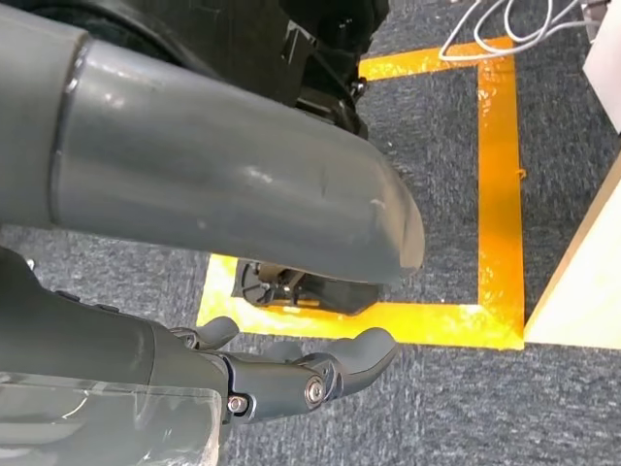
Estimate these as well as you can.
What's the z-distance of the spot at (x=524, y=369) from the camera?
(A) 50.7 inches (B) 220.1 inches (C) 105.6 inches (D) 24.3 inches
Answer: D
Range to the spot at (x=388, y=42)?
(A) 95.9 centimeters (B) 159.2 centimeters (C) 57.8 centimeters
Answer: A
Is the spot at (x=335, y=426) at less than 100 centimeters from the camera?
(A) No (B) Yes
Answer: B
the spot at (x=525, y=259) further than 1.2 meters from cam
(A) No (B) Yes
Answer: A
